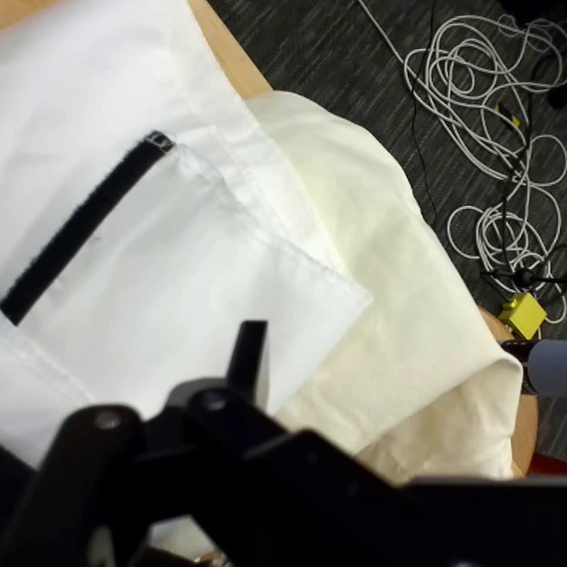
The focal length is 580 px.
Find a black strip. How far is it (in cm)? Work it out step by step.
Location: (153, 146)
Edges: (5, 314), (162, 134)
Size in the image = √((162 − 5)² + (314 − 134)²) = 239 px
Actual size ≈ 9.3 cm
Distance = focal length × actual size ÷ size in the image = 580 × 9.3 ÷ 239 = 22.6 cm
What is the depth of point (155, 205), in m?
0.23
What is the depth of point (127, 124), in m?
0.31
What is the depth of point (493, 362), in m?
0.30
